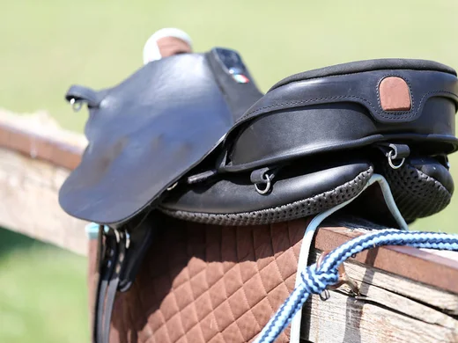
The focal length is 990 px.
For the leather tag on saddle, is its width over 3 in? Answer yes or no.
No.
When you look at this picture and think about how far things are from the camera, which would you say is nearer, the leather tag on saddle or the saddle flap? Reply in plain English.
Of the leather tag on saddle and the saddle flap, the lower depth value goes to the leather tag on saddle.
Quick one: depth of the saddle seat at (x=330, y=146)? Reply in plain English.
The z-distance from the camera to the saddle seat at (x=330, y=146) is 46.0 in.
